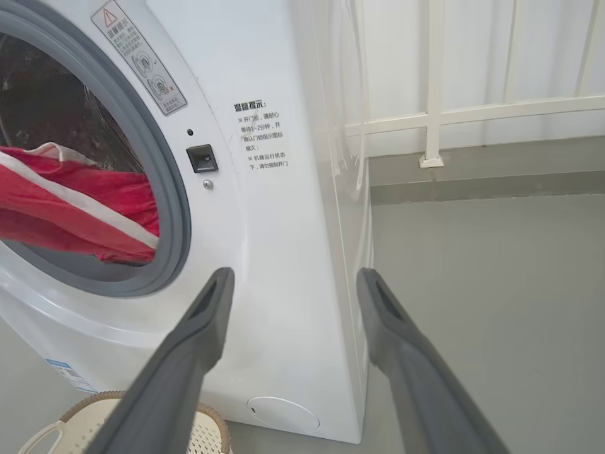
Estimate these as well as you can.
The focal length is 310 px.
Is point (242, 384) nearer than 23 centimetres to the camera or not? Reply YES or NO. NO.
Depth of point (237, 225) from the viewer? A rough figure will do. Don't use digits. Twenty-seven centimetres.
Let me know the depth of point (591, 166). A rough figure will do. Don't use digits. Eighty-six centimetres.
